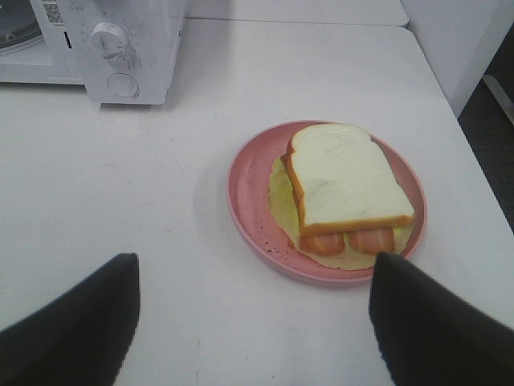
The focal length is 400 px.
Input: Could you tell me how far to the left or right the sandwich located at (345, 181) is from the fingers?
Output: 9.3 cm to the right
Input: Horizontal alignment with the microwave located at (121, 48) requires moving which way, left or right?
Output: Left
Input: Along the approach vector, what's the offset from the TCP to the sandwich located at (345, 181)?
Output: 26.6 cm
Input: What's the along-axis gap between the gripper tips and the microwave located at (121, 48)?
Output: 35.5 cm
